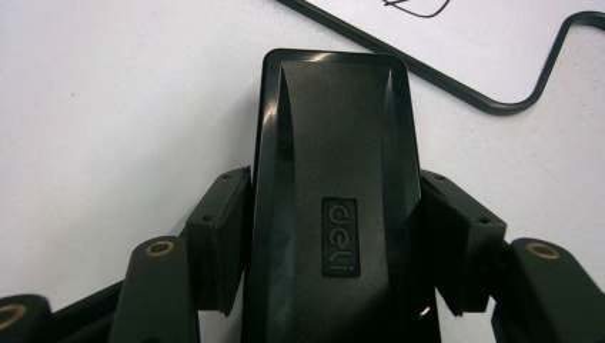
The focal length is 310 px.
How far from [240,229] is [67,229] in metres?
0.079

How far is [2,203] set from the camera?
114 mm

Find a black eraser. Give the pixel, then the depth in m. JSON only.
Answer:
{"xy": [336, 193], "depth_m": 0.080}

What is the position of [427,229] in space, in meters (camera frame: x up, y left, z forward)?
(-0.015, -0.032, 0.079)

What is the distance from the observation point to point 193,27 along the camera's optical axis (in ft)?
0.479

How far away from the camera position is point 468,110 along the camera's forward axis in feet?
0.444

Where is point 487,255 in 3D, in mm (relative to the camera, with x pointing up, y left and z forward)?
(-18, -39, 65)

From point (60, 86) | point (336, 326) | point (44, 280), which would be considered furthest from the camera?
point (60, 86)

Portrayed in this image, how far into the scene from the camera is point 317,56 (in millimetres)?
94

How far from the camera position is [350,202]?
0.079 metres

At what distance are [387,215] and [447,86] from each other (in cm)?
8.8

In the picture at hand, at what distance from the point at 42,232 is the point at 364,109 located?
12.1 cm

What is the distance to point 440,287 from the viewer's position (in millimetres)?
74

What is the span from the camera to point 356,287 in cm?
7.2

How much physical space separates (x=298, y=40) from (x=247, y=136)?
5.4 cm

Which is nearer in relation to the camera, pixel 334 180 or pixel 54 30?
pixel 334 180

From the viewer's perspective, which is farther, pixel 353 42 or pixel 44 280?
pixel 353 42

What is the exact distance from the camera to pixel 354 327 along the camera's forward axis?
69 mm
